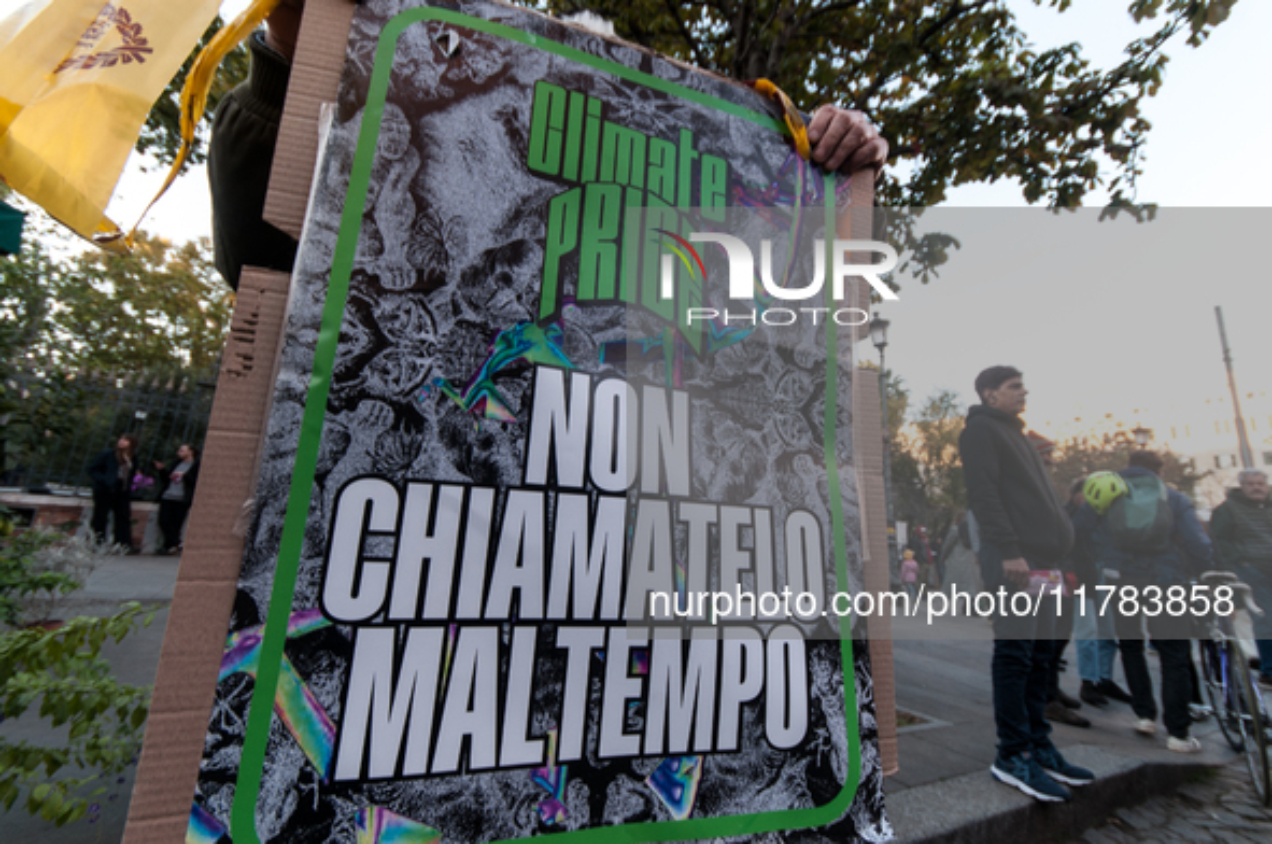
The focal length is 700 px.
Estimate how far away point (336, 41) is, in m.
1.187
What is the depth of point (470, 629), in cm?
109.3
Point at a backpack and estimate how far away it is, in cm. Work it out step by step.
Pixel: (1141, 517)
Edges: (1135, 552), (1148, 476)
Size in the image = sqrt((1148 - 1135)^2 + (552 - 476)^2) = 77 px
Real size ≈ 36.8 cm
Depth = focal length * real size / size in the image = 700 * 36.8 / 77 = 334.5 cm
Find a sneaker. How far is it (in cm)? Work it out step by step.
Pixel: (1029, 778)
Edges: (995, 761), (1068, 797)
Size in the image = sqrt((1068 - 995)^2 + (797 - 761)^2) = 81 px
Real size ≈ 30.4 cm
Depth = focal length * real size / size in the image = 700 * 30.4 / 81 = 262.7 cm
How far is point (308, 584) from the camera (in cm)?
103.7
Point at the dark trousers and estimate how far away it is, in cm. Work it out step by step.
Pixel: (1019, 668)
Edges: (997, 550), (1027, 750)
Size in the image = sqrt((1027 - 997)^2 + (750 - 550)^2) = 202 px
Real size ≈ 76.1 cm
Depth = focal length * real size / size in the image = 700 * 76.1 / 202 = 263.7 cm
